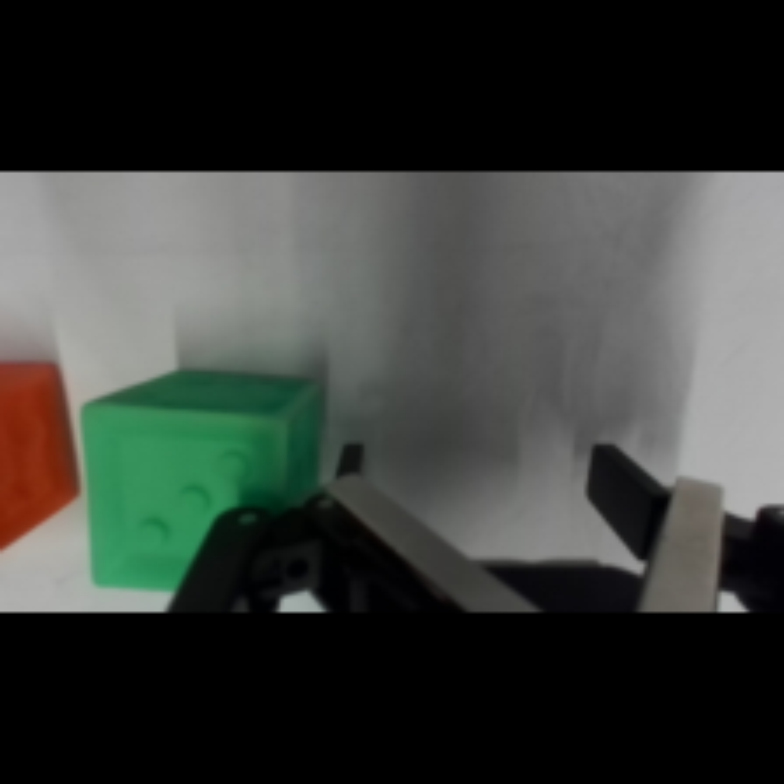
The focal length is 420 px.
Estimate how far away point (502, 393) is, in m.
0.155
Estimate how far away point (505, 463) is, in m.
0.160
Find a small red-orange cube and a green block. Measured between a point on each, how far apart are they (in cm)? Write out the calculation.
Small red-orange cube: at (36, 446), depth ≈ 13.8 cm
Green block: at (166, 456), depth ≈ 11.1 cm
Offset in the image plane ≈ 5.6 cm
Depth offset = 13.8 - 11.1 = 2.7 cm
Distance = sqrt(offset in the image plane^2 + depth offset^2) = sqrt(5.6^2 + 2.7^2) = 6.2 cm
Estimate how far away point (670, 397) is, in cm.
15.8
